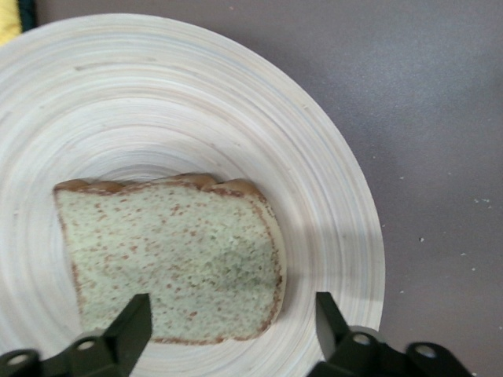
Measured at the fingertips, my distance to the plate seen at column 330, row 180 is 3.3 inches.
The separation between the fingertips and the bread seen at column 172, row 259 measures 1.9 inches.
